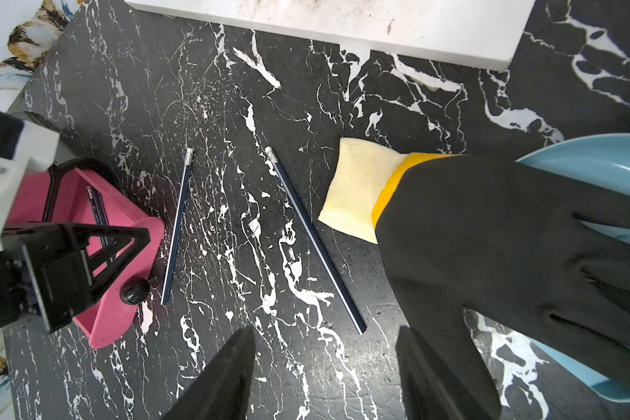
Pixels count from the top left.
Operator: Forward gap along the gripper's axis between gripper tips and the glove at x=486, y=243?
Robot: 7.4 centimeters
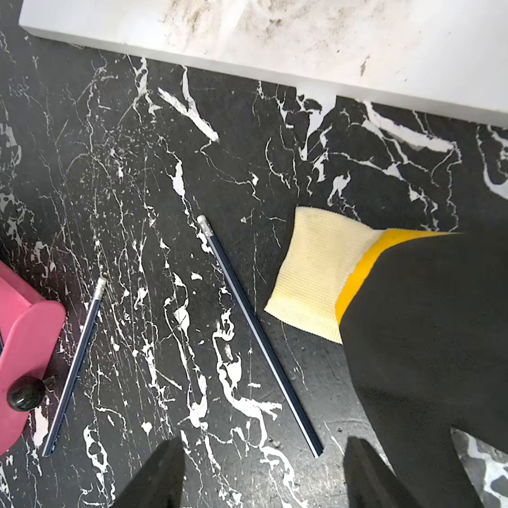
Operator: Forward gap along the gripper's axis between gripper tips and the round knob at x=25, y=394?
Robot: 15.4 centimeters
